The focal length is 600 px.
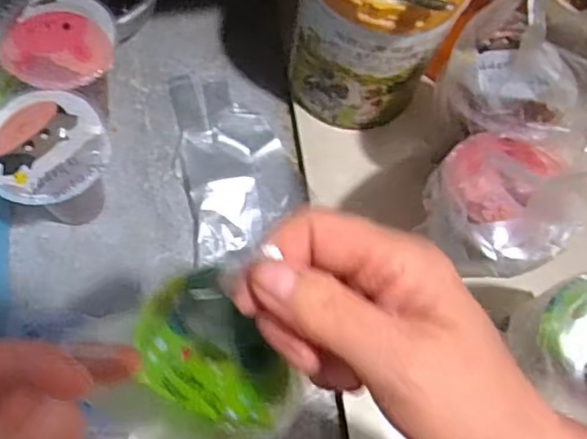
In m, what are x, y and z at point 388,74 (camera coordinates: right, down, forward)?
(0.078, -0.121, 0.506)

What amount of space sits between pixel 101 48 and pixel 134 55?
0.15m

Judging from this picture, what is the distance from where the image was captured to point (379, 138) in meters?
0.61

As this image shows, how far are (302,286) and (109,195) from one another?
396mm

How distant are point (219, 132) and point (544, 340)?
328mm

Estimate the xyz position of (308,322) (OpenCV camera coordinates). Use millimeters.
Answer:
(5, 34, 204)

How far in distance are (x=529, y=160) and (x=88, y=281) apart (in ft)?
1.25

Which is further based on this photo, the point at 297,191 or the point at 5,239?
the point at 297,191

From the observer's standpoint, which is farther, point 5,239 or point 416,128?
point 416,128

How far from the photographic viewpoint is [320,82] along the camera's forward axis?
54.4cm

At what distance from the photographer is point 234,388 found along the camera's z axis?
300mm

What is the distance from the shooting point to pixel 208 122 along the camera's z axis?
0.59 m

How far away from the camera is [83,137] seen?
0.44m

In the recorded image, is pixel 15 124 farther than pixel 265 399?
Yes

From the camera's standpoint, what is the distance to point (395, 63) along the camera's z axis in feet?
1.61

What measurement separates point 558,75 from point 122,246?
1.282ft

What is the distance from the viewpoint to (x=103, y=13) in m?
0.48

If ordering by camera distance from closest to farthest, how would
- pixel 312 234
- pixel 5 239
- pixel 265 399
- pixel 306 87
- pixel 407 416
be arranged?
1. pixel 407 416
2. pixel 312 234
3. pixel 265 399
4. pixel 5 239
5. pixel 306 87

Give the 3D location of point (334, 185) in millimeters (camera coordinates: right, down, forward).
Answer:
(38, -32, 571)

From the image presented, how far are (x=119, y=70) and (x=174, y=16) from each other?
0.08 m

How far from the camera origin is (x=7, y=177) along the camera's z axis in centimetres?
42.2

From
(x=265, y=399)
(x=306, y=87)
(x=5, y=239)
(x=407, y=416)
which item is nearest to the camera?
(x=407, y=416)

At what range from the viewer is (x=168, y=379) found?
30.8 centimetres
